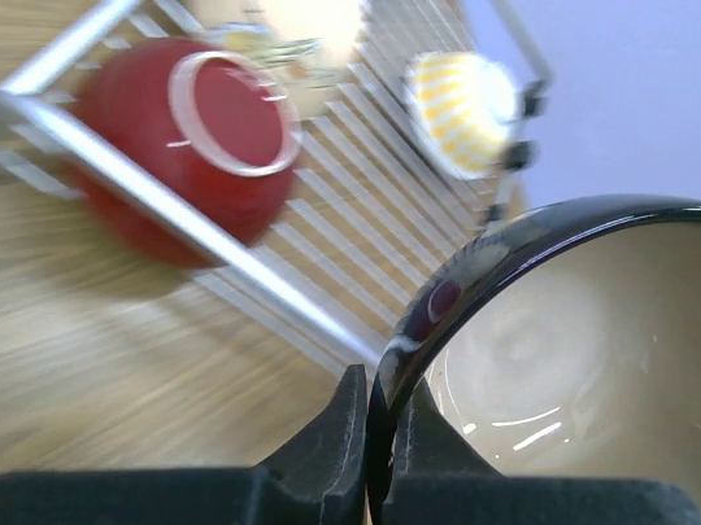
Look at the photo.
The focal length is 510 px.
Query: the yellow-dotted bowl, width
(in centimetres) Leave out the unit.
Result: 9.8
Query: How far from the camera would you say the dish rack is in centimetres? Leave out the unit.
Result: 44.6
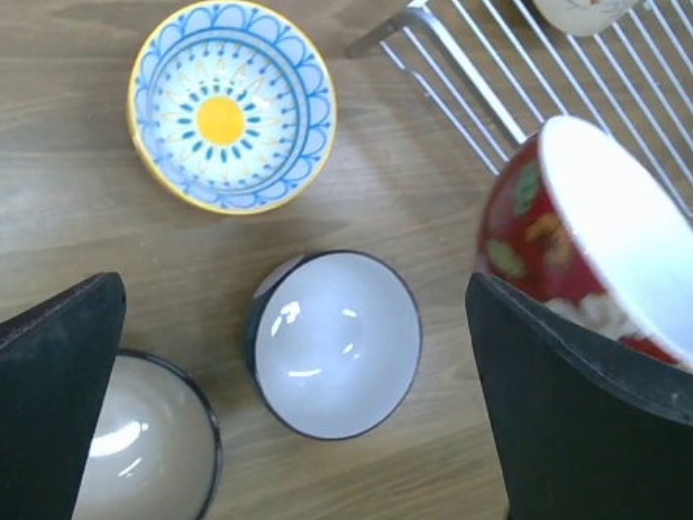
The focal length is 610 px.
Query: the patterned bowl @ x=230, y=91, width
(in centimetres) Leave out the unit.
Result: 12.1
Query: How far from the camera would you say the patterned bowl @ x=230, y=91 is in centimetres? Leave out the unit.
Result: 39.0
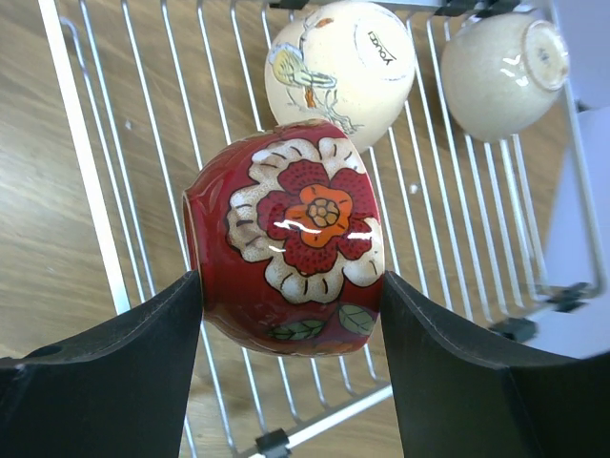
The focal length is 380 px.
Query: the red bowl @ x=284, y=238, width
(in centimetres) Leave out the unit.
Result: 7.6
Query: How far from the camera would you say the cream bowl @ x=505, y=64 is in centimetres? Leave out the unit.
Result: 30.8
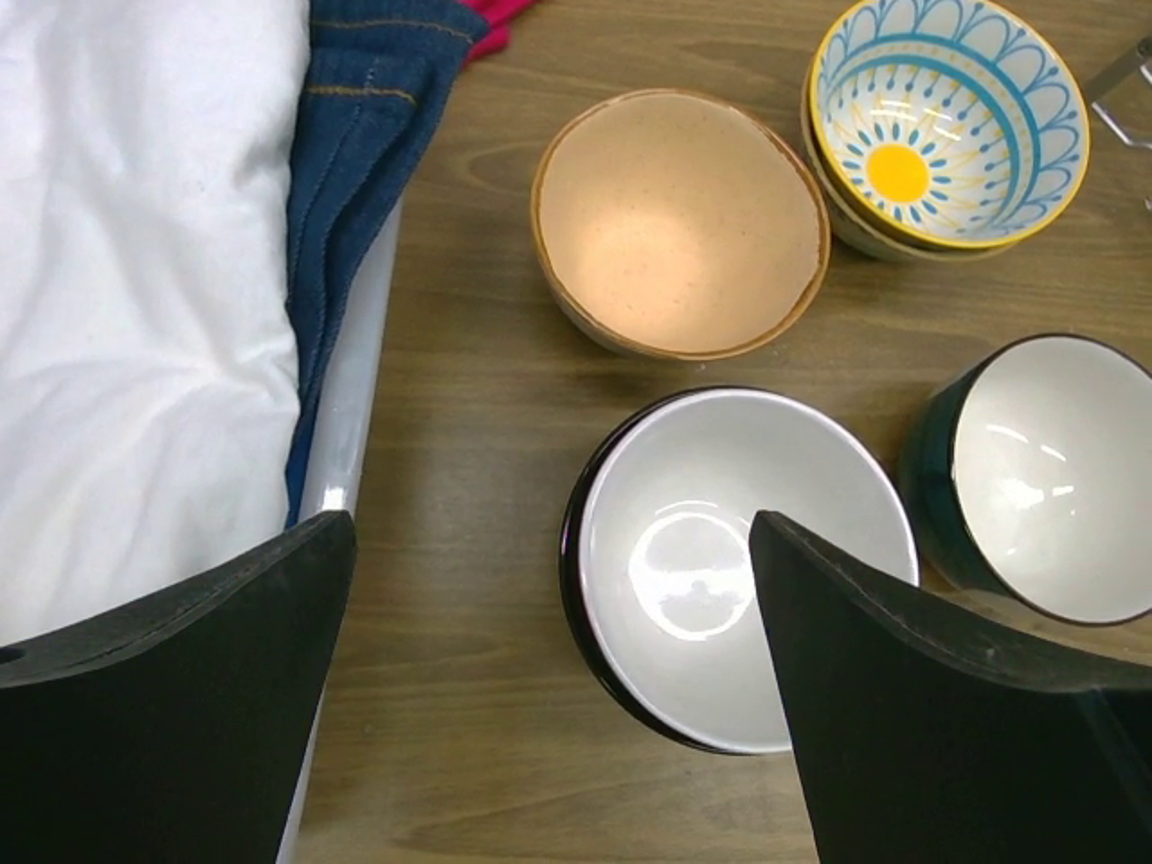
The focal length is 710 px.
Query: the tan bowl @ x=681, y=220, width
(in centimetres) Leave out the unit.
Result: 11.4
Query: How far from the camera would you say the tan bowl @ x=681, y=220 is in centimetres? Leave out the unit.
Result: 31.4
